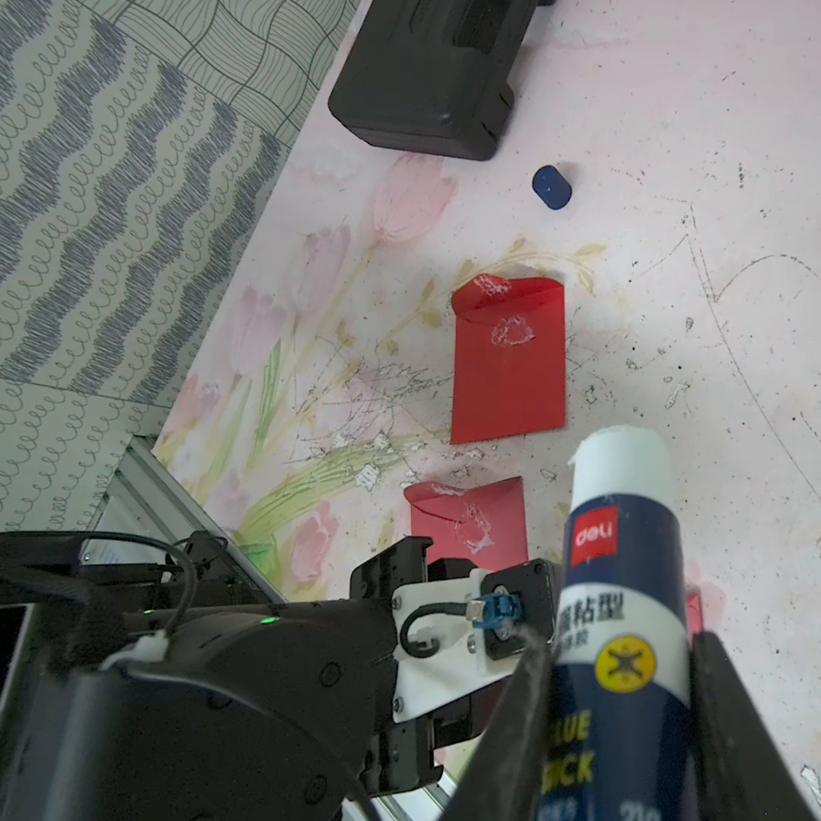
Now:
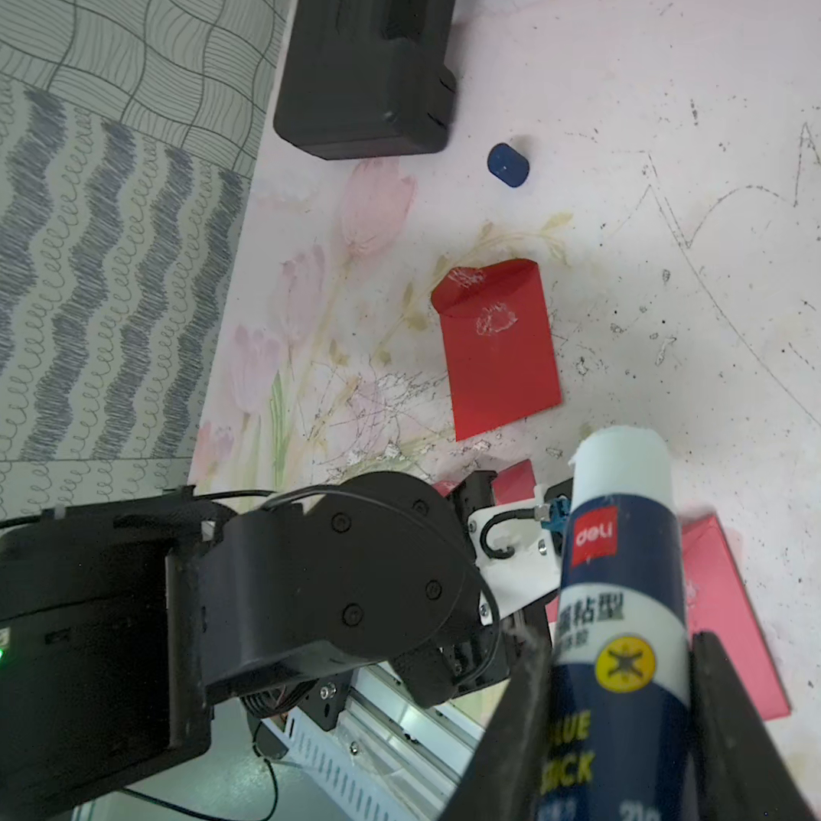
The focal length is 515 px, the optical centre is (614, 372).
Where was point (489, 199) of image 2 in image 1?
[526, 215]
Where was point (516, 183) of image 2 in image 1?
[556, 205]
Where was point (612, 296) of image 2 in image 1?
[632, 332]
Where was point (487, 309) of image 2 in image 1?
[505, 320]
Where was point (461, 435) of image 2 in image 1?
[456, 439]
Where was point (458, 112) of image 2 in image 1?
[511, 127]
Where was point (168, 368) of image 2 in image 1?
[167, 314]
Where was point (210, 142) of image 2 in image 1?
[259, 105]
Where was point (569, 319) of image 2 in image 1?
[586, 346]
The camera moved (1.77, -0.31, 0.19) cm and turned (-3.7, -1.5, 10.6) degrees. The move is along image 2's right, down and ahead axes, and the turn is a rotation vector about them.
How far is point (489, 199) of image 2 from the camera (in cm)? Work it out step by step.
In image 1: (526, 215)
Lens distortion: small, but non-square pixels can throw off triangulation
Depth by eye ≈ 44.7 cm
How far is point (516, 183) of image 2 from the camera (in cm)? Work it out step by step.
In image 1: (556, 205)
Lens distortion: small, but non-square pixels can throw off triangulation
Depth by eye ≈ 42.8 cm
